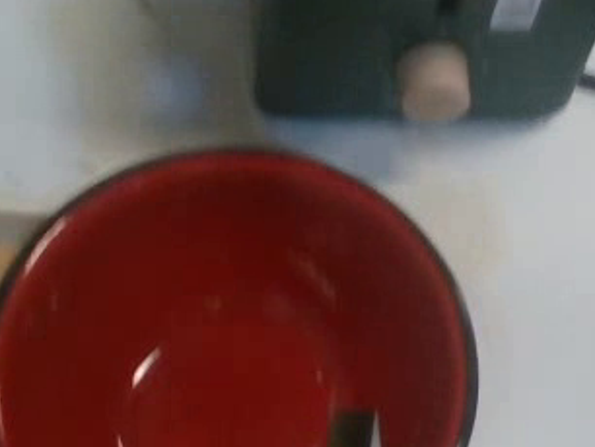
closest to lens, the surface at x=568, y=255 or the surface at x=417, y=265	the surface at x=417, y=265
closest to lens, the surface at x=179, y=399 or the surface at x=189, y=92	the surface at x=179, y=399
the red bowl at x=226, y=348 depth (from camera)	17.2 inches
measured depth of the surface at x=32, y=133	19.1 inches
